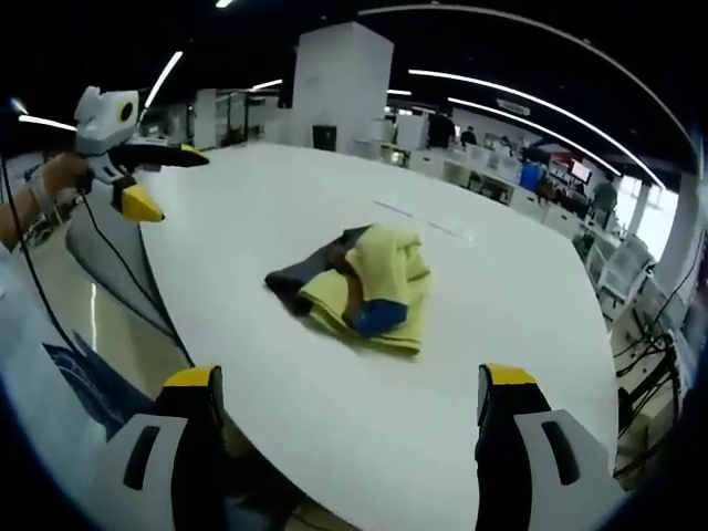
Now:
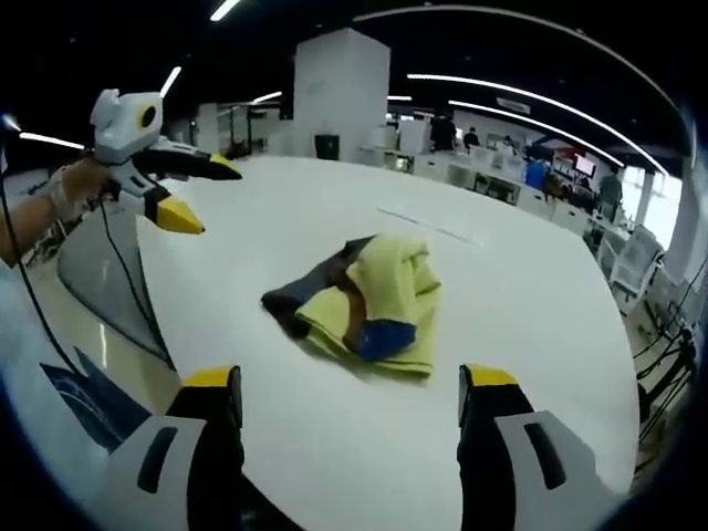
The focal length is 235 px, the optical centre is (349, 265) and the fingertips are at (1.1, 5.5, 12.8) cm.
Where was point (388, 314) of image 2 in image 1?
[383, 295]
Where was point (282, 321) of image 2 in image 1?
[285, 299]
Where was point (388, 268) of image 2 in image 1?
[384, 255]
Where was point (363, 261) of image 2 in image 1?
[360, 248]
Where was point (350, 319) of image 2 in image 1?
[348, 299]
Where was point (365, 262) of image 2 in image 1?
[362, 249]
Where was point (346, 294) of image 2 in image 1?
[345, 277]
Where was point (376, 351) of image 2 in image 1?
[371, 328]
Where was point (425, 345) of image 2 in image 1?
[415, 325]
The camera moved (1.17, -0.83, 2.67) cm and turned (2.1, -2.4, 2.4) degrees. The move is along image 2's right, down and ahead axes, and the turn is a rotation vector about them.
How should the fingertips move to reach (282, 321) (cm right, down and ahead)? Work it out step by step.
In image 1: (285, 299)
Lens distortion: small
Corrected for the turn = (285, 299) rotated by (-2.1, 2.4, -2.4) degrees = (297, 310)
Shift in x = 297 - 282 = 15 px
Pixels from centre = 297 - 349 = -52 px
Depth = (focal length * move right - pixels from centre * move ahead) / shift = (235 * 1.17 - (-52) * 2.67) / 15 = (274.95 - (-138.84)) / 15 = 413.79 / 15 = 27.6 cm
Right of the camera: about -8.3 cm
Down from the camera: about 6.9 cm
Offset = (right, down, depth) - fingertips = (-8.3, 6.9, 27.6) - (1.1, 5.5, 12.8) = (-9.4, 1.4, 14.8) cm
Between the fingers? no
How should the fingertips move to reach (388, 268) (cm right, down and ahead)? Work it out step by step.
In image 1: (384, 255)
Lens distortion: small
Corrected for the turn = (384, 255) rotated by (-2.1, 2.4, -2.4) degrees = (394, 262)
Shift in x = 394 - 388 = 6 px, too small to triangulate
Depth: about 26.2 cm
Right of the camera = (x - centre x) * depth / focal length = (388 - 349) * 26.2 / 235 = 4.3 cm
Down from the camera = (y - centre y) * depth / focal length = (268 - 265) * 26.2 / 235 = 0.3 cm
Offset = (right, down, depth) - fingertips = (4.3, 0.3, 26.2) - (1.1, 5.5, 12.8) = (3.2, -5.2, 13.4) cm
Between the fingers? no
